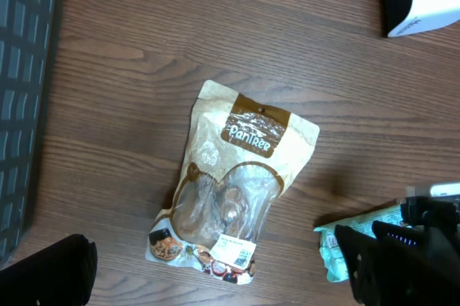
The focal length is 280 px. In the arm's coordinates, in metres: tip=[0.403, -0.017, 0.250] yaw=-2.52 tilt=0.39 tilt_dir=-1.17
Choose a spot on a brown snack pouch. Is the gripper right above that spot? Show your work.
Brown snack pouch: at (251, 140)
Where the gripper would land: (206, 166)
Error right in the image ≈ 0.054 m
Error up in the image ≈ 0.031 m
Image right, in the arm's axes = (cos(yaw), sin(yaw)) = (cos(-2.52), sin(-2.52)) = (-0.813, -0.582)
Image up, in the arm's axes = (-sin(yaw), cos(yaw)) = (0.582, -0.813)
Move = error right × image right + error up × image up = 0.054 × (-0.813, -0.582) + 0.031 × (0.582, -0.813) = (-0.026, -0.057) m
Target = tip + move = (0.403, -0.017) + (-0.026, -0.057) = (0.377, -0.074) m
Length of the move = √((-0.026)² + (-0.057)²) = 0.063 m
Lined up (within 0.02 m)? 0.063 ≥ 0.02, so no
